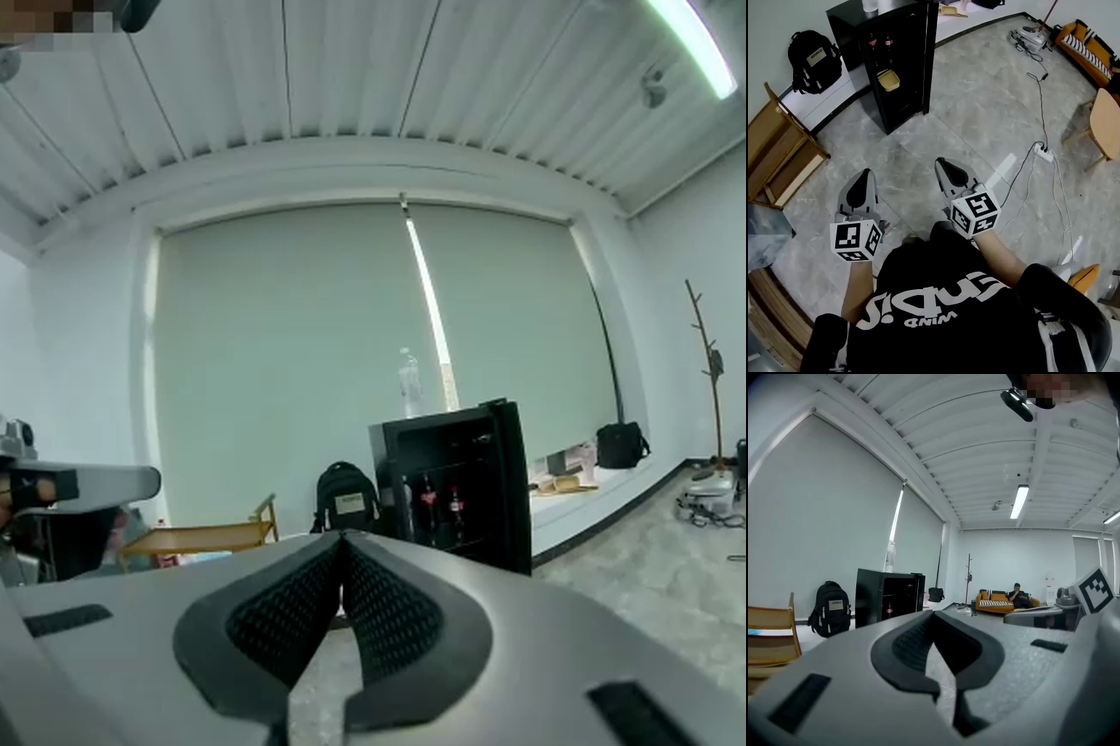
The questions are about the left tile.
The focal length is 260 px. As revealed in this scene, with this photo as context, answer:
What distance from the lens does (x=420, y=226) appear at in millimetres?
1833

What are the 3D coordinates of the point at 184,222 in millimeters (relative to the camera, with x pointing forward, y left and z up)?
(1465, 1305, 1112)

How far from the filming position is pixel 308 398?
1427 mm

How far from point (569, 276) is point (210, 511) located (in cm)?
332.0

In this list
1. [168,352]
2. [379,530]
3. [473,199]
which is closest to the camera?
[379,530]

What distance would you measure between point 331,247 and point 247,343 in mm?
832

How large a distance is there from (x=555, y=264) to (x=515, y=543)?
2389 millimetres

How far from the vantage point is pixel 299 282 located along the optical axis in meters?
1.560

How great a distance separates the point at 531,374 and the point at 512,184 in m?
1.667

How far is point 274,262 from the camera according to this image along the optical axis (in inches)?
61.47

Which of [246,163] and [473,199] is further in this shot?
[473,199]

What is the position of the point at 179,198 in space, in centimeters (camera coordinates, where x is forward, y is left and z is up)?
(134.6, 128.3, 124.2)

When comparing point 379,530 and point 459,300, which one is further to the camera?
point 459,300

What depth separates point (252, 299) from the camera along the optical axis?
148.4 cm

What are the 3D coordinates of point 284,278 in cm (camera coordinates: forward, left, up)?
(154.9, 54.3, 59.6)

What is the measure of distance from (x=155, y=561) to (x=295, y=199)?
2358 mm

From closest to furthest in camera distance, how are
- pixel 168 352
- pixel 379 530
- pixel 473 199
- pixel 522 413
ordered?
1. pixel 379 530
2. pixel 168 352
3. pixel 522 413
4. pixel 473 199

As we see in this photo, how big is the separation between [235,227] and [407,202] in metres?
1.271

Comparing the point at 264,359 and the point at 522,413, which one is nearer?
the point at 264,359

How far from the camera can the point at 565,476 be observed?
60.45 inches

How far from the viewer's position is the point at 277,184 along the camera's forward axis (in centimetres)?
152.4

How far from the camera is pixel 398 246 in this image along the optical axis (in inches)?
69.12

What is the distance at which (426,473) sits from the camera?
98.9 cm
